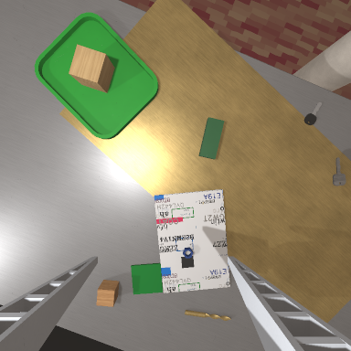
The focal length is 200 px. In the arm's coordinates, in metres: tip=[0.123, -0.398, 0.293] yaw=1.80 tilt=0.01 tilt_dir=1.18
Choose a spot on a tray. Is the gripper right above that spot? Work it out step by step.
Tray: at (91, 101)
Spot straight below the gripper: (170, 198)
Offset right in the image ≈ -0.141 m
Offset up in the image ≈ 0.173 m
Image right, in the arm's axes = (cos(yaw), sin(yaw)) = (cos(1.80), sin(1.80)) = (-0.227, 0.974)
Image up, in the arm's axes = (-sin(yaw), cos(yaw)) = (-0.974, -0.227)
Move = offset right × image right + offset up × image up = -0.141 × (-0.227, 0.974) + 0.173 × (-0.974, -0.227) = (-0.136, -0.177) m
New position = tip + move = (0.123, -0.398) + (-0.136, -0.177) = (-0.013, -0.575) m
Length of the move = √((-0.136)² + (-0.177)²) = 0.223 m
Lined up (within 0.02 m)? 0.223 ≥ 0.02, so no
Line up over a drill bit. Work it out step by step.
Drill bit: at (206, 315)
Spot straight below the gripper: (170, 198)
Offset right in the image ≈ 0.066 m
Offset up in the image ≈ -0.222 m
Image right, in the arm's axes = (cos(yaw), sin(yaw)) = (cos(1.80), sin(1.80)) = (-0.227, 0.974)
Image up, in the arm's axes = (-sin(yaw), cos(yaw)) = (-0.974, -0.227)
Move = offset right × image right + offset up × image up = 0.066 × (-0.227, 0.974) + (-0.222) × (-0.974, -0.227) = (0.201, 0.115) m
New position = tip + move = (0.123, -0.398) + (0.201, 0.115) = (0.324, -0.283) m
Length of the move = √(0.201² + 0.115²) = 0.232 m
Lined up before moving (within 0.02 m)? 0.232 ≥ 0.02, so no
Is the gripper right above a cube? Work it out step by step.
Cube: at (91, 69)
Spot straight below the gripper: (170, 198)
Offset right in the image ≈ -0.120 m
Offset up in the image ≈ 0.209 m
Image right, in the arm's axes = (cos(yaw), sin(yaw)) = (cos(1.80), sin(1.80)) = (-0.227, 0.974)
Image up, in the arm's axes = (-sin(yaw), cos(yaw)) = (-0.974, -0.227)
Move = offset right × image right + offset up × image up = -0.120 × (-0.227, 0.974) + 0.209 × (-0.974, -0.227) = (-0.176, -0.164) m
New position = tip + move = (0.123, -0.398) + (-0.176, -0.164) = (-0.053, -0.562) m
Length of the move = √((-0.176)² + (-0.164)²) = 0.241 m
Lined up (within 0.02 m)? 0.241 ≥ 0.02, so no
